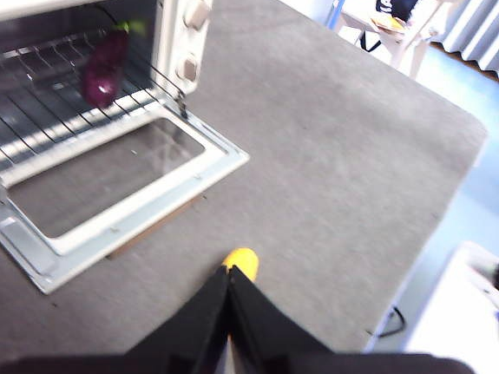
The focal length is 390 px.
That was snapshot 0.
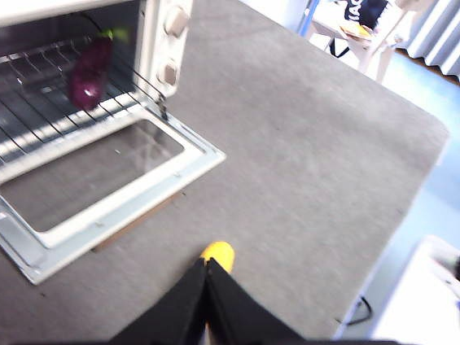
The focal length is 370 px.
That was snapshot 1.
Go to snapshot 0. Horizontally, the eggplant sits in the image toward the left.
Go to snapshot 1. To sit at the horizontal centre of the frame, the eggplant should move right.
